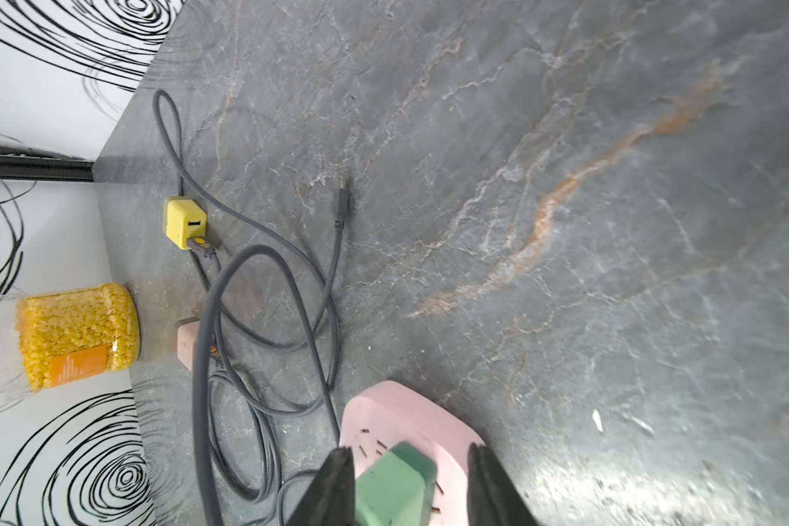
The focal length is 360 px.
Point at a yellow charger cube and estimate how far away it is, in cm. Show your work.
Location: (183, 215)
Opposite edges: (164, 222), (205, 224)
Apparent size = sqrt((205 - 164)**2 + (224 - 222)**2) = 41 px
Real size ~ 4.4 cm
Depth = focal length * real size / apparent size = 360 * 4.4 / 41 = 38.6 cm
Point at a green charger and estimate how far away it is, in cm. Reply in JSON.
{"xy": [397, 483], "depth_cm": 17.1}
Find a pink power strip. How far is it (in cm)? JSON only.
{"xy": [387, 416], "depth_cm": 20.4}
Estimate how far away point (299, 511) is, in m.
0.069
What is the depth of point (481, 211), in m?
0.188
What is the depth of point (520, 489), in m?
0.191
